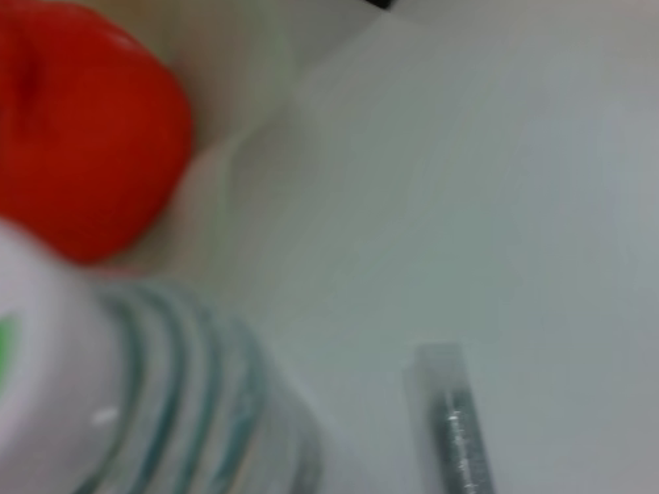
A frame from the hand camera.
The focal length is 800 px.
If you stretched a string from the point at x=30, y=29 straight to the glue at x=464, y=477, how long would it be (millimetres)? 193 millimetres
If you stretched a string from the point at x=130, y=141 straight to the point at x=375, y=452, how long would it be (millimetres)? 126 millimetres
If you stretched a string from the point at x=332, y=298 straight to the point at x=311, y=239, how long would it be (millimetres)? 24 millimetres
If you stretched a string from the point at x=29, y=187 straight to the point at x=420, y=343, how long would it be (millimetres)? 134 millimetres
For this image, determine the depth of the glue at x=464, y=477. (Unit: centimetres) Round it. 25 centimetres
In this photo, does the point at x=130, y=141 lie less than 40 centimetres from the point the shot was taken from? yep
